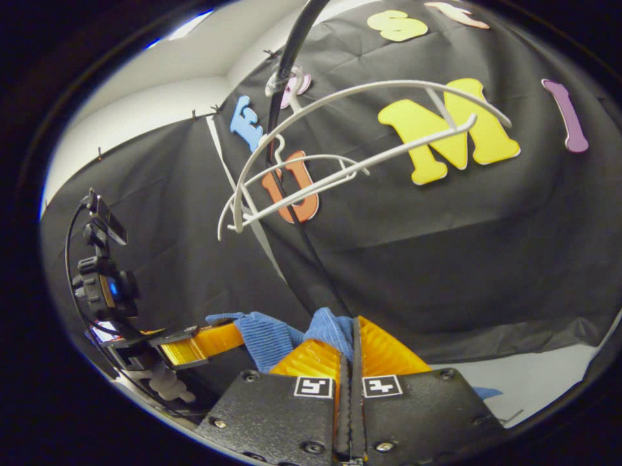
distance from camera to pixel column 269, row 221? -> 107.4 cm
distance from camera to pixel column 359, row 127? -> 58.8 cm
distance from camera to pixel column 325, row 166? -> 73.4 cm
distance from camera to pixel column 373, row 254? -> 74.2 cm
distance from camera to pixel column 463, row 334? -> 64.2 cm
